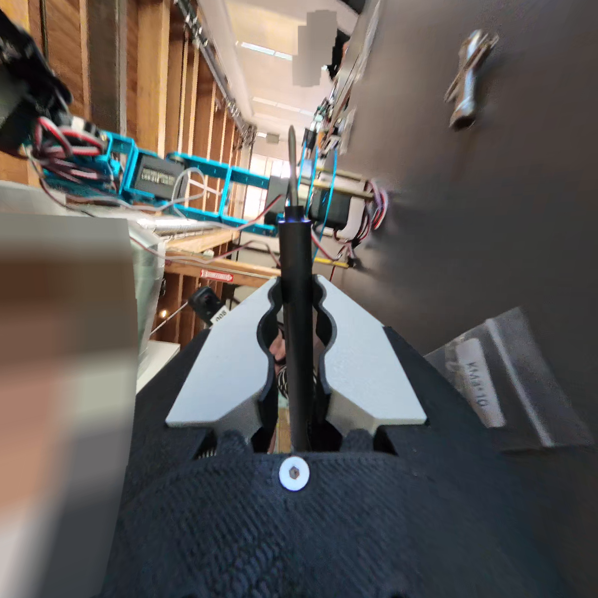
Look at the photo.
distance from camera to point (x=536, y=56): 9.3 cm
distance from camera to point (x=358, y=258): 25.4 cm
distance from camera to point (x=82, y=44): 254.7 cm
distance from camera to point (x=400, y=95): 22.1 cm
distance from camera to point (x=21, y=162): 193.6 cm
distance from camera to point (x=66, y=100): 16.5 cm
